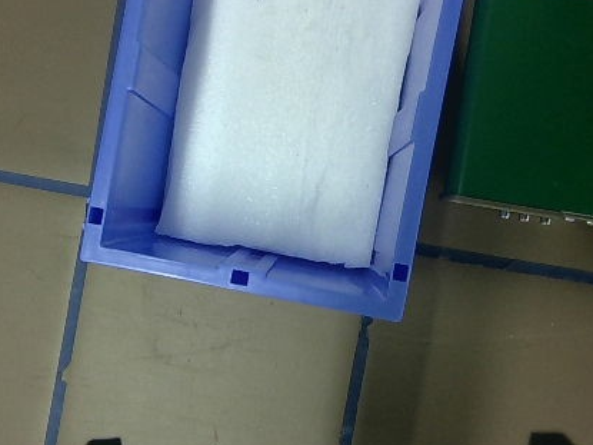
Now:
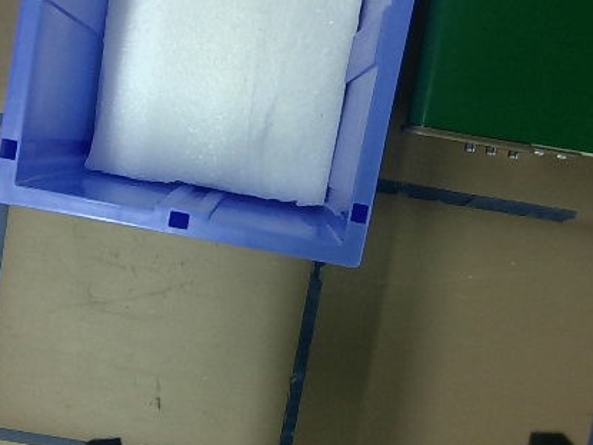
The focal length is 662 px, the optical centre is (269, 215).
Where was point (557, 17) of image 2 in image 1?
[580, 97]
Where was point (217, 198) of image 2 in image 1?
[273, 259]
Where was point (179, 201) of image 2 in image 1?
[239, 261]
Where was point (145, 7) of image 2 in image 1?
[210, 93]
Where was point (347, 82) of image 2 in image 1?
[390, 156]
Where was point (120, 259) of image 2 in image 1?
[184, 316]
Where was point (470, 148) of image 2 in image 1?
[504, 215]
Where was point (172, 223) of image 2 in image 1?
[233, 281]
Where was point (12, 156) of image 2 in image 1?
[98, 222]
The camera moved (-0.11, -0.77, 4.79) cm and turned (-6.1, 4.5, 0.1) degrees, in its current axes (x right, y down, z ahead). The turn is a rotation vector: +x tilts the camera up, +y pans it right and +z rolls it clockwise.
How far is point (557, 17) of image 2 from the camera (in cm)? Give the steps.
Same point in image 1: (580, 97)
Lens distortion: small
Without the rotation = (580, 97) rotated by (6.1, -4.5, -0.1) degrees = (525, 27)
Shift in x = 525 - 557 = -32 px
Pixels from centre = 525 - 269 = 256 px
Depth = (focal length * move right - pixels from centre * move ahead) / shift = (662 * (-0.11) - 256 * 4.79) / (-32) = (-72.82 - 1226.24) / (-32) = -1299.06 / (-32) = 40.6 cm
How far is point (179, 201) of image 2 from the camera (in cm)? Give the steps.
Same point in image 1: (239, 261)
Lens distortion: small
Without the rotation = (239, 261) rotated by (6.1, -4.5, -0.1) degrees = (187, 191)
Shift in y = 191 - 201 = -10 px
Pixels from centre = 191 - 215 = -24 px
Depth = (focal length * move down - pixels from centre * move ahead) / shift = (662 * (-0.77) - (-24) * 4.79) / (-10) = (-509.74 - (-114.96)) / (-10) = -394.78 / (-10) = 39.5 cm
